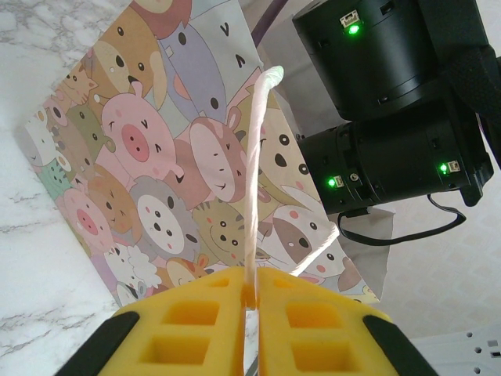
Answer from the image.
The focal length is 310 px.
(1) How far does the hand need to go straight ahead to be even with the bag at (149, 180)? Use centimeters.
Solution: About 11.5 centimeters, forward only.
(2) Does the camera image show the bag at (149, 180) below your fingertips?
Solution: No.
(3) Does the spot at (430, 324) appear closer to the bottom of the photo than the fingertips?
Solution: Yes.
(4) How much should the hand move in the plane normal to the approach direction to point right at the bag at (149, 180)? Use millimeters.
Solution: You'd move 71 millimeters to the left and 27 millimeters down.
